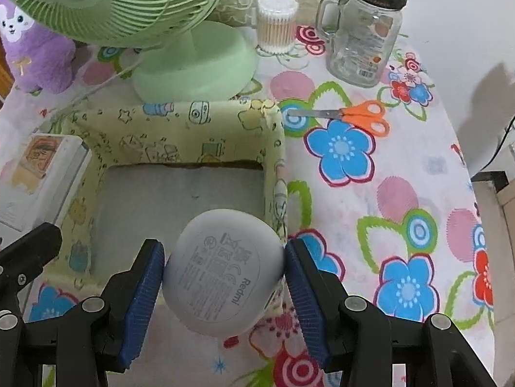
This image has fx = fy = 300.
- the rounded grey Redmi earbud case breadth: 1.7in
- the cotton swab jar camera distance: 13.8in
